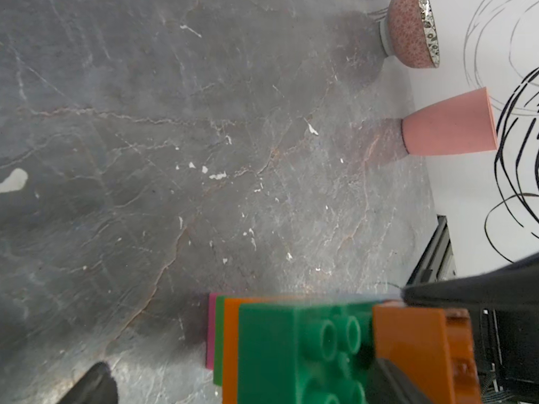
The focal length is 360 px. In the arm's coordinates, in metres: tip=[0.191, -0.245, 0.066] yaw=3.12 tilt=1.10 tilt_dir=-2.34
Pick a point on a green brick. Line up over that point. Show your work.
Green brick: pixel (286, 372)
Going straight down, the gripper lands at: (239, 372)
Error right in the image ≈ 0.002 m
Error up in the image ≈ 0.001 m
Image right, in the arm's axes = (cos(yaw), sin(yaw)) = (cos(3.12), sin(3.12)) = (-1.000, 0.022)
Image up, in the arm's axes = (-sin(yaw), cos(yaw)) = (-0.022, -1.000)
Move = error right × image right + error up × image up = 0.002 × (-1.000, 0.022) + 0.001 × (-0.022, -1.000) = (-0.002, -0.001) m
New position = tip + move = (0.191, -0.245) + (-0.002, -0.001) = (0.189, -0.246) m
Length of the move = √((-0.002)² + (-0.001)²) = 0.002 m
Lined up already (within 0.02 m)? 0.002 < 0.02, so yes
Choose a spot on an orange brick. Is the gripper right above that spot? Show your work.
Orange brick: pixel (426, 355)
Going straight down, the gripper lands at: (239, 372)
Error right in the image ≈ 0.032 m
Error up in the image ≈ 0.004 m
Image right, in the arm's axes = (cos(yaw), sin(yaw)) = (cos(3.12), sin(3.12)) = (-1.000, 0.022)
Image up, in the arm's axes = (-sin(yaw), cos(yaw)) = (-0.022, -1.000)
Move = error right × image right + error up × image up = 0.032 × (-1.000, 0.022) + 0.004 × (-0.022, -1.000) = (-0.032, -0.003) m
New position = tip + move = (0.191, -0.245) + (-0.032, -0.003) = (0.159, -0.248) m
Length of the move = √((-0.032)² + (-0.003)²) = 0.032 m
Lined up (within 0.02 m)? 0.032 ≥ 0.02, so no
